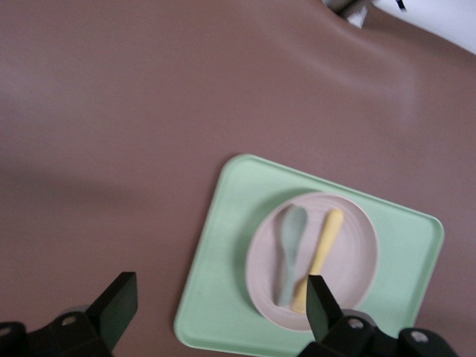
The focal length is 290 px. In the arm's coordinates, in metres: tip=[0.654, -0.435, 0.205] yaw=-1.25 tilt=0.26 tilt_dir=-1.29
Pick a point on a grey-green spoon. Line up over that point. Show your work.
Grey-green spoon: pixel (294, 219)
Spot straight below the gripper: (190, 216)
Gap right in the picture ≈ 0.134 m
Gap up in the picture ≈ -0.010 m
Picture right, in the arm's axes = (cos(yaw), sin(yaw)) = (cos(-1.25), sin(-1.25)) = (0.315, -0.949)
Picture up, in the arm's axes = (-sin(yaw), cos(yaw)) = (0.949, 0.315)
Move = gap right × picture right + gap up × picture up = 0.134 × (0.315, -0.949) + (-0.010) × (0.949, 0.315) = (0.033, -0.130) m
Target = tip + move = (0.654, -0.435) + (0.033, -0.130) = (0.687, -0.565) m
Length of the move = √(0.033² + (-0.130)²) = 0.134 m
Already lined up (within 0.02 m)? 0.134 ≥ 0.02, so no
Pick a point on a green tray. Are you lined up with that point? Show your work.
Green tray: pixel (217, 319)
Spot straight below the gripper: (190, 216)
Gap right in the picture ≈ 0.030 m
Gap up in the picture ≈ -0.143 m
Picture right, in the arm's axes = (cos(yaw), sin(yaw)) = (cos(-1.25), sin(-1.25)) = (0.315, -0.949)
Picture up, in the arm's axes = (-sin(yaw), cos(yaw)) = (0.949, 0.315)
Move = gap right × picture right + gap up × picture up = 0.030 × (0.315, -0.949) + (-0.143) × (0.949, 0.315) = (-0.126, -0.074) m
Target = tip + move = (0.654, -0.435) + (-0.126, -0.074) = (0.528, -0.509) m
Length of the move = √((-0.126)² + (-0.074)²) = 0.146 m
Lined up (within 0.02 m)? 0.146 ≥ 0.02, so no
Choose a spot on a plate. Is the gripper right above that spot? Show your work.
Plate: pixel (349, 269)
Spot straight below the gripper: (190, 216)
Gap right in the picture ≈ 0.230 m
Gap up in the picture ≈ -0.097 m
Picture right, in the arm's axes = (cos(yaw), sin(yaw)) = (cos(-1.25), sin(-1.25)) = (0.315, -0.949)
Picture up, in the arm's axes = (-sin(yaw), cos(yaw)) = (0.949, 0.315)
Move = gap right × picture right + gap up × picture up = 0.230 × (0.315, -0.949) + (-0.097) × (0.949, 0.315) = (-0.020, -0.249) m
Target = tip + move = (0.654, -0.435) + (-0.020, -0.249) = (0.634, -0.684) m
Length of the move = √((-0.020)² + (-0.249)²) = 0.250 m
Lined up (within 0.02 m)? 0.250 ≥ 0.02, so no
